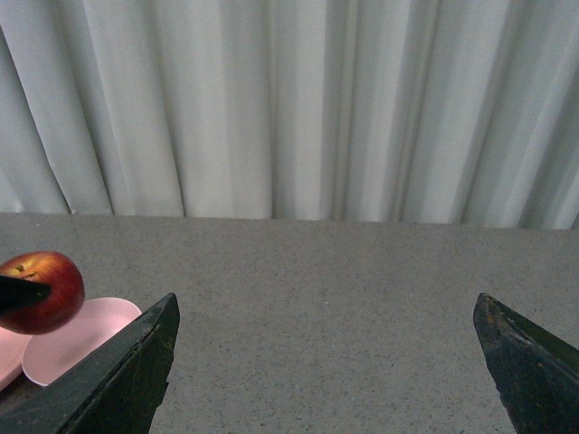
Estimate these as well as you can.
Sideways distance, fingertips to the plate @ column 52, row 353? Left: 28.1 centimeters
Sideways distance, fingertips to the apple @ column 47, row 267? Left: 21.8 centimeters
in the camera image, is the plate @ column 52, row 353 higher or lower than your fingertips Lower
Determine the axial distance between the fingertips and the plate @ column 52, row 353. 20.2 centimeters
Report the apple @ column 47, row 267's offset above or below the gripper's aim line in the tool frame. Down: 11.9 centimeters
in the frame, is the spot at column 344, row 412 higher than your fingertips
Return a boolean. False
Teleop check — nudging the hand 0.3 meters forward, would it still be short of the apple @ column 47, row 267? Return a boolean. False
